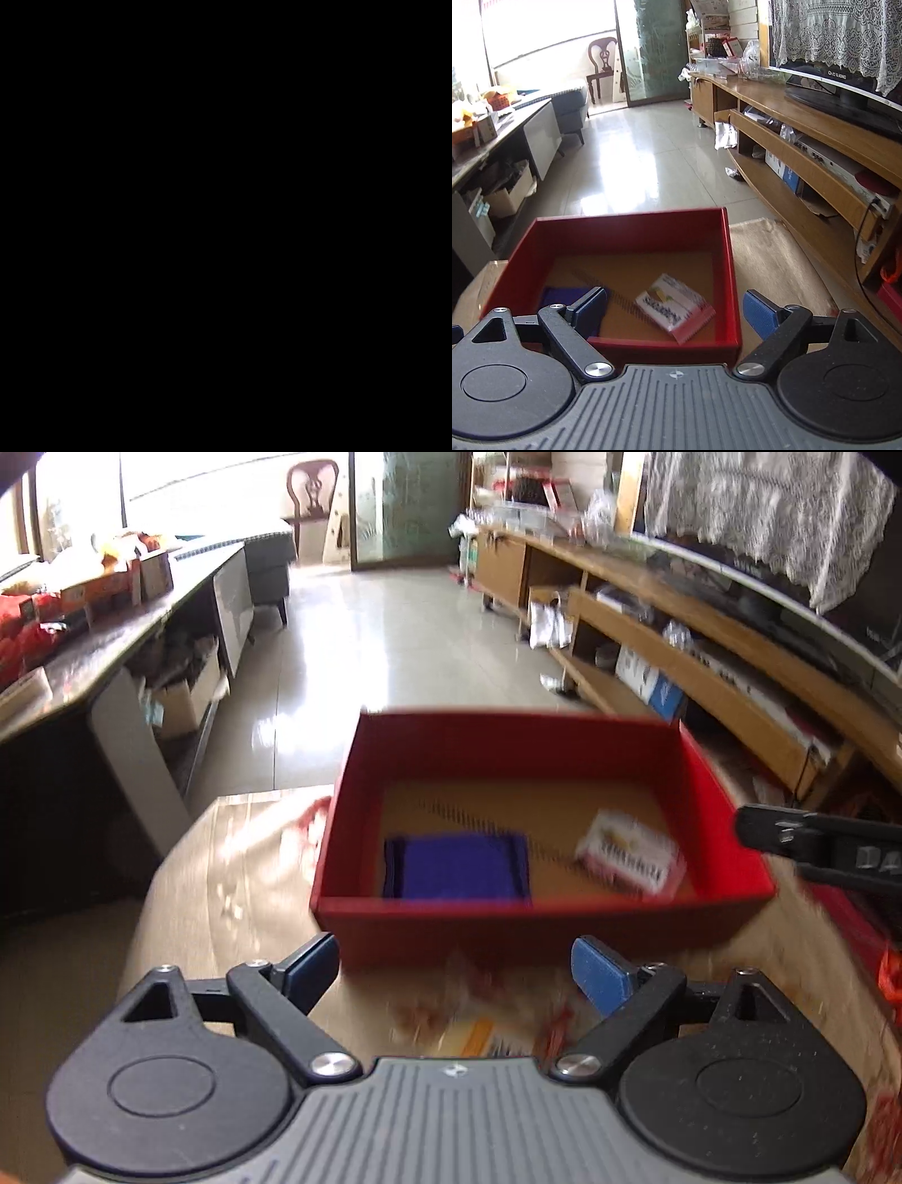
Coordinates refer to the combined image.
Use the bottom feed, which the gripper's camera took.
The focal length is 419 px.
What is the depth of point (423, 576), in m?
1.972
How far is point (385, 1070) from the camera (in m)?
0.058
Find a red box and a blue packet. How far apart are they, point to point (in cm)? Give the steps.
Red box: at (563, 920), depth ≈ 20.7 cm
Blue packet: at (456, 866), depth ≈ 28.3 cm
Offset across the image ≈ 5.9 cm
Depth offset = 28.3 − 20.7 = 7.6 cm
Straight-line distance = √(offset across the image² + depth offset²) = √(5.9² + 7.6²) = 9.6 cm
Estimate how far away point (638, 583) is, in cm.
61.5
